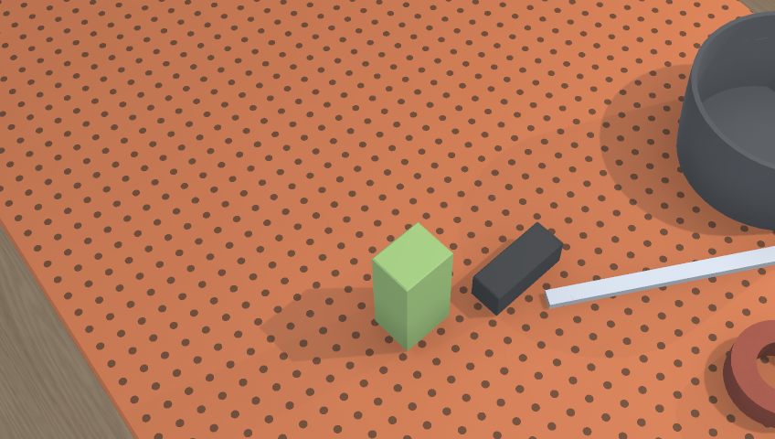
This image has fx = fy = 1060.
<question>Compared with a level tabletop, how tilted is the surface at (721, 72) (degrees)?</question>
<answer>85 deg</answer>
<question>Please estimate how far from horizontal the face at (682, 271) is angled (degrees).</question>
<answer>0 deg</answer>
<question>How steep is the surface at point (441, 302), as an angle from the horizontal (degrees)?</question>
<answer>90 deg</answer>
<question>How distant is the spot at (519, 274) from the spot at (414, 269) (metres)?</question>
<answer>0.088 m</answer>
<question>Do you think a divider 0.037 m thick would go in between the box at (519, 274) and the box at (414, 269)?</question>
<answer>no</answer>
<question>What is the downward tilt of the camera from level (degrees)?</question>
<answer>58 deg</answer>
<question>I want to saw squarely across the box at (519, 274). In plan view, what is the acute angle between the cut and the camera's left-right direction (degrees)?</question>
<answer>49 deg</answer>
